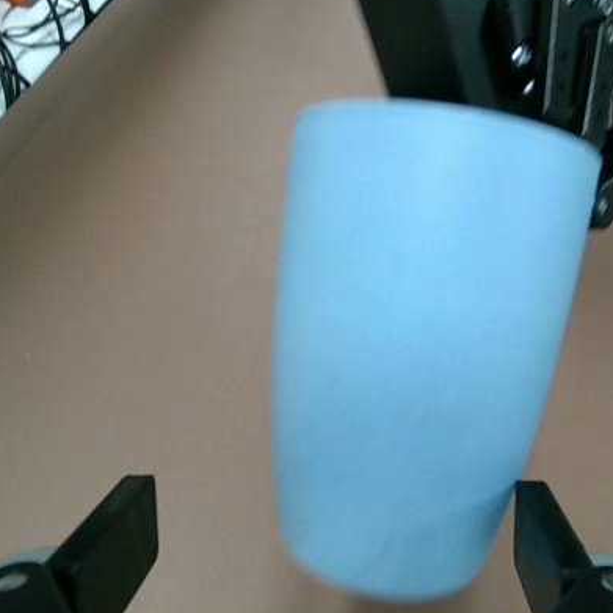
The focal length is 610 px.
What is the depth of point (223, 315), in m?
0.532
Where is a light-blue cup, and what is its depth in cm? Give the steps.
Pixel: (436, 229)
Edge pixels: (363, 594), (455, 105)
Size in the image = sqrt((455 - 363)**2 + (594 - 105)**2) = 498 px
Actual size ~ 11.1 cm
Depth = focal length * actual size / size in the image = 610 * 11.1 / 498 = 13.6 cm
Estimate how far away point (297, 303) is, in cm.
14.0
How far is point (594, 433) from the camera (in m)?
0.534
